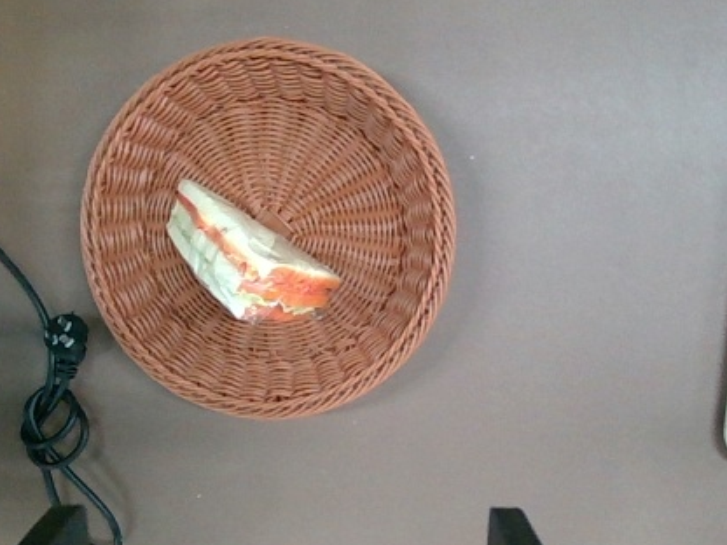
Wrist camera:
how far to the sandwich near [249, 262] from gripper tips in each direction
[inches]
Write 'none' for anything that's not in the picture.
2.0 inches to the left; 1.1 inches up; 12.3 inches forward
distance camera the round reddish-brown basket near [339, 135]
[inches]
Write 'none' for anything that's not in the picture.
about 21.7 inches
